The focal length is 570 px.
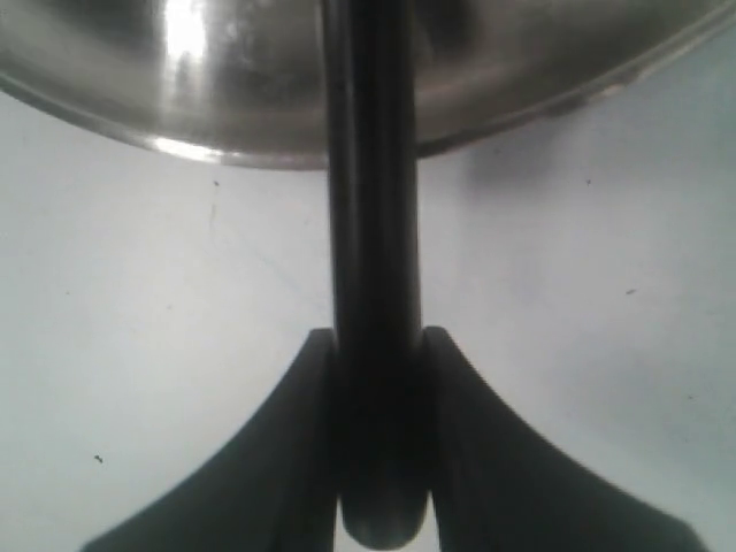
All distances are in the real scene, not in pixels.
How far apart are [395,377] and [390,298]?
1.5 centimetres

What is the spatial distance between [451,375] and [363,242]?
28 mm

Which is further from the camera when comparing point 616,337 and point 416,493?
point 616,337

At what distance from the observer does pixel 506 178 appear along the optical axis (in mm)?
136

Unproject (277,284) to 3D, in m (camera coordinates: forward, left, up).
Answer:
(0.159, 0.025, -0.009)

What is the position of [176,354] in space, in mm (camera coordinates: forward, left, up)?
(174, 58, -32)

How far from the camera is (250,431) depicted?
83 mm

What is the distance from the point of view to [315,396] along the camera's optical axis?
0.307 ft

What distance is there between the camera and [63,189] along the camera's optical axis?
6.44 inches

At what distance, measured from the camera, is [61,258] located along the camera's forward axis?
17.1 centimetres

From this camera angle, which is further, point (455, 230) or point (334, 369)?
point (455, 230)

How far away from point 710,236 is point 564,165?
36 millimetres

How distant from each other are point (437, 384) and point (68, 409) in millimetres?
151

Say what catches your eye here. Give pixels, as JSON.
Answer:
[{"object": "plate", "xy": [247, 146]}]

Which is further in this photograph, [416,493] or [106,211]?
[106,211]

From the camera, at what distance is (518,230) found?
14.0cm

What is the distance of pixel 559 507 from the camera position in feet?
0.209

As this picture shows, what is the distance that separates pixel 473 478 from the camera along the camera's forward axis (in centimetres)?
7.0
